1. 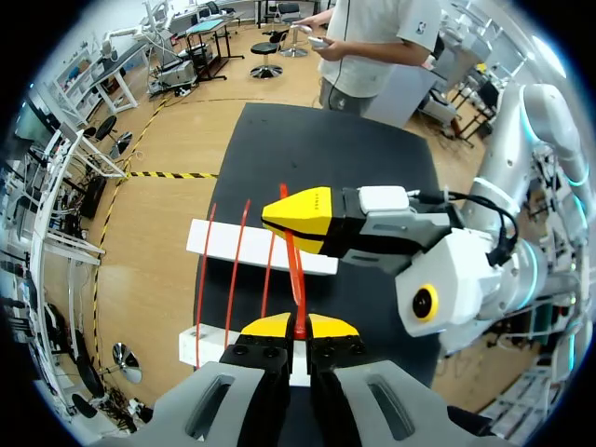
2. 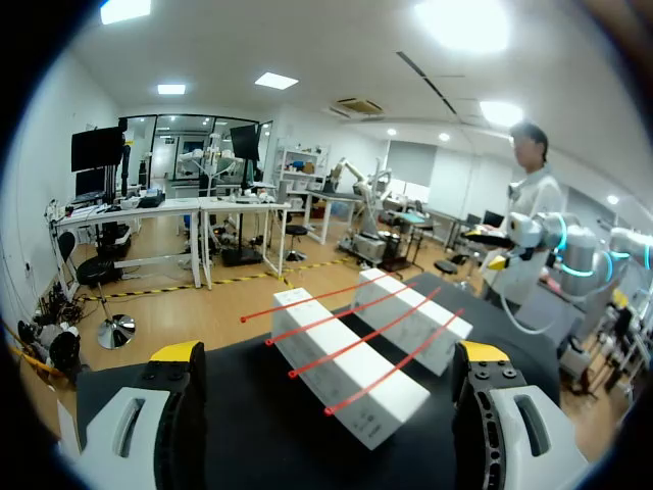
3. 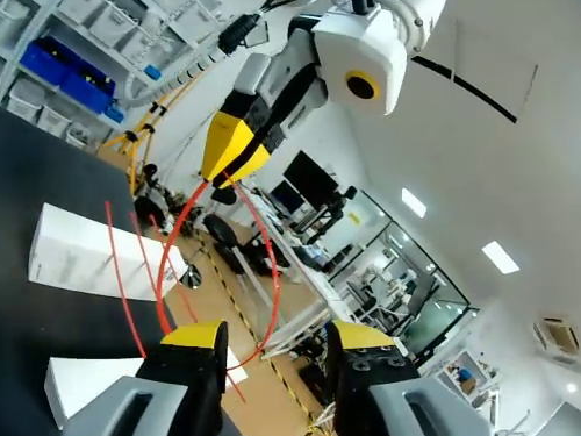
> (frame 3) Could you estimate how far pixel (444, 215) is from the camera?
Its depth is about 11.4 ft.
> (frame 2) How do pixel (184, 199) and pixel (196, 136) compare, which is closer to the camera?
Looks like pixel (184, 199).
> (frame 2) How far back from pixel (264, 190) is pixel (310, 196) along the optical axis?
Around 4.7 ft, I think.
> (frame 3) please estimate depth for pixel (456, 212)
Roughly 9.9 ft.
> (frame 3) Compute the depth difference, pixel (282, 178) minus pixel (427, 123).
5.6 ft behind.
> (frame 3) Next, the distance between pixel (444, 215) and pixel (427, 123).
Straight line: 6.2 ft.
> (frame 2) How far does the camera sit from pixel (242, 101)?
11.9 ft from the camera.
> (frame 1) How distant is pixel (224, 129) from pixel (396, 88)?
About 4.8 ft.
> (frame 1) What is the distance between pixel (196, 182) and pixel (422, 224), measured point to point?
Around 4.9 ft.
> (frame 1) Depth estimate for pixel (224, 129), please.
Around 4.7 ft.
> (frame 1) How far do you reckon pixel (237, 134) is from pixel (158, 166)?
My estimate is 4.3 ft.
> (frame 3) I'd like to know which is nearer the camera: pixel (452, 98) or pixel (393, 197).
That would be pixel (452, 98).
